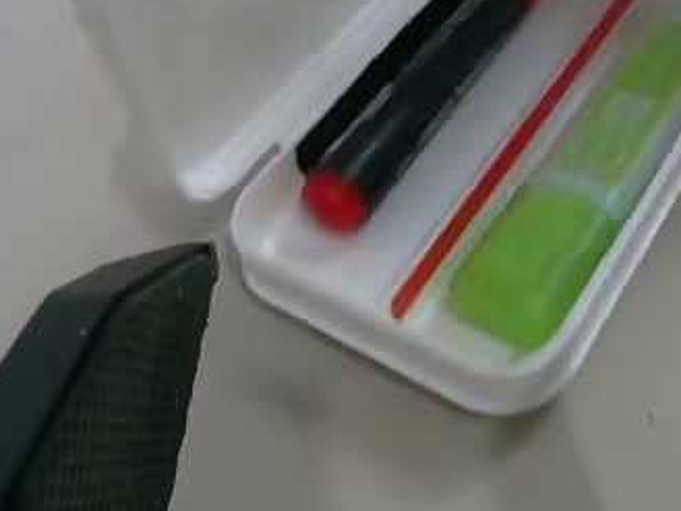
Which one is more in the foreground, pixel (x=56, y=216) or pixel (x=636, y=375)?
pixel (x=636, y=375)
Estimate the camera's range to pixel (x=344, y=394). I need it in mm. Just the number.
177
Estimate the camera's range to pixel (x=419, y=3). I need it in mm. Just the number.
231
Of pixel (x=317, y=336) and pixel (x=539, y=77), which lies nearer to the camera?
pixel (x=317, y=336)
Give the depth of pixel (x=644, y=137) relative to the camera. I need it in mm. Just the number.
193
